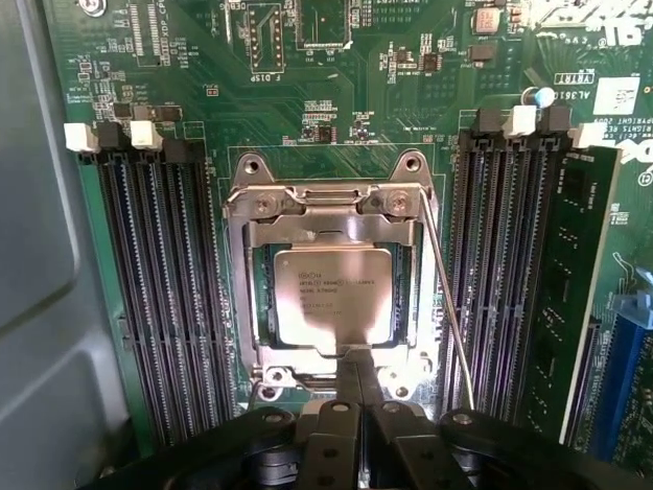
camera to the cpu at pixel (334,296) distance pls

approximately 15.2 centimetres

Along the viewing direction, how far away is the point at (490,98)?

approximately 13.7 centimetres

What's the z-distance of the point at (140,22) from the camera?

approximately 13.2 centimetres

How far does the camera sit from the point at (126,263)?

approximately 15.4 centimetres

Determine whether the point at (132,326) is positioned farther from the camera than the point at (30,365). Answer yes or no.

yes

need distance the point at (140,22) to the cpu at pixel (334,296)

approximately 11.3 centimetres

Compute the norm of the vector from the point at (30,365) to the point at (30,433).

approximately 2.2 centimetres

